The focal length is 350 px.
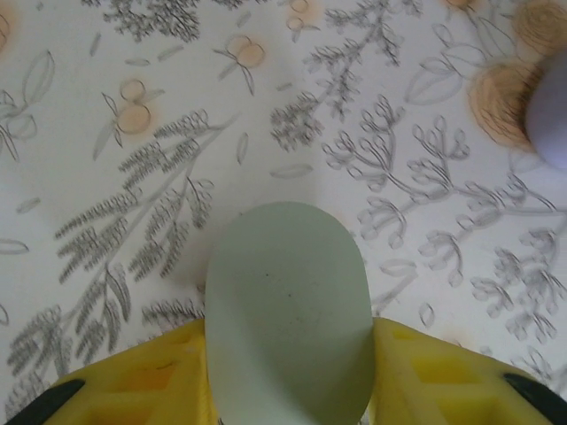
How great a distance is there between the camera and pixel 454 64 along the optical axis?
0.439 ft

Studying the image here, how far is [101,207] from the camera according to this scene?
0.110 metres

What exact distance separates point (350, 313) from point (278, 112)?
7.5 centimetres

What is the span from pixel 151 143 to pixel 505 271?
0.418ft

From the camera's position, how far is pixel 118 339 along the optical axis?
101 millimetres

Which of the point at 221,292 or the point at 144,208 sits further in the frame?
the point at 144,208

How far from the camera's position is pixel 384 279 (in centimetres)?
11.2

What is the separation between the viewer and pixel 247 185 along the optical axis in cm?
11.6

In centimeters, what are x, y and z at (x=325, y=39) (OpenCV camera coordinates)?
(1.5, -6.7, 13.2)

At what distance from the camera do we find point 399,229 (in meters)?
0.116

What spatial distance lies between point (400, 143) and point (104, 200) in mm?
103

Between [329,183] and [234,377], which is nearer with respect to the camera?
[234,377]

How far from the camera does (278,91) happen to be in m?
0.125

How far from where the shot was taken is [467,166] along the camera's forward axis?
124mm

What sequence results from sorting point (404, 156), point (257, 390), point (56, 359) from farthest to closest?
1. point (404, 156)
2. point (56, 359)
3. point (257, 390)

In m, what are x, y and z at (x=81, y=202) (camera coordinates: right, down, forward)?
(-0.066, -0.003, 0.110)

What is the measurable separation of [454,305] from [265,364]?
6.9 cm

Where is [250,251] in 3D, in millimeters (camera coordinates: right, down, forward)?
(-9, 9, 82)

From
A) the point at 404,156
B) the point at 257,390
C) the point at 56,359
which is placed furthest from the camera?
the point at 404,156

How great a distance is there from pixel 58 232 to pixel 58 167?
0.022 metres

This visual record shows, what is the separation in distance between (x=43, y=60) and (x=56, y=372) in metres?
0.104

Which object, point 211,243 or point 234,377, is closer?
point 234,377

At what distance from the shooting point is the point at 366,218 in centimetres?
11.6
